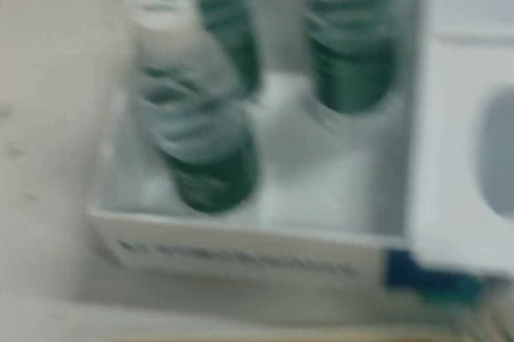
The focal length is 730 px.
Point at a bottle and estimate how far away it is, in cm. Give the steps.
Position in the image: (195, 123)
Edge pixels: (141, 121), (234, 72)
Apparent size = sqrt((234 - 141)^2 + (121 - 72)^2) = 105 px
Physical size ≈ 6.0 cm
Depth = focal length * physical size / apparent size = 730 * 6.0 / 105 = 41.7 cm
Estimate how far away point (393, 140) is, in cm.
51.6
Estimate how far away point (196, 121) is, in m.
0.398
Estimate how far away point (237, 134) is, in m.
0.419
